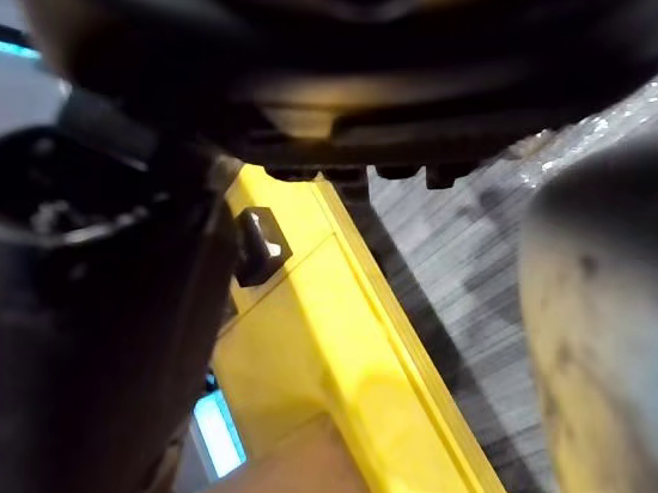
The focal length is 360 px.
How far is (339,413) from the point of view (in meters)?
0.612

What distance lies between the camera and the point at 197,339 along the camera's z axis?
68 millimetres

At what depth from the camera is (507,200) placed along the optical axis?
65.0 centimetres

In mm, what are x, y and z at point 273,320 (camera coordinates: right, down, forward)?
(-108, 146, 702)

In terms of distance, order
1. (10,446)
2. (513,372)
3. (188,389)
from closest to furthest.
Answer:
(10,446) → (188,389) → (513,372)

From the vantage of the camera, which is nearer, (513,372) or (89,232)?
(89,232)

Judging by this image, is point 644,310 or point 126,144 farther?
point 644,310

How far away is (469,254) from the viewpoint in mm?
696

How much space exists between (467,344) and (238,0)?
755 millimetres

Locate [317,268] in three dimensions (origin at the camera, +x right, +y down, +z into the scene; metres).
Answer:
(-0.019, 0.041, 0.626)

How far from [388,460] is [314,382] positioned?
172mm

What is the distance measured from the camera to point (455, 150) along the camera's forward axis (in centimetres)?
6.7

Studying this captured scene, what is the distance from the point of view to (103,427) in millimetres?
55

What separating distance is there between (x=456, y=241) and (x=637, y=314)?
2.155 ft

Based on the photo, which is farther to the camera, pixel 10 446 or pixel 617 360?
pixel 617 360

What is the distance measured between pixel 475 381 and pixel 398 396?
23.7 cm

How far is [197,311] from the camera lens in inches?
2.56

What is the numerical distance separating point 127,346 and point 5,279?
18mm

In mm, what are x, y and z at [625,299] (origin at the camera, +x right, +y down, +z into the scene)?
(69, 13, 82)

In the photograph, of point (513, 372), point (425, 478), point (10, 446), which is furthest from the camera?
point (513, 372)

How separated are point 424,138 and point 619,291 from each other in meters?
0.064

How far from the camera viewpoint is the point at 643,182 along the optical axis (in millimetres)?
89

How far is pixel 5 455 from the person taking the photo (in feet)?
0.158
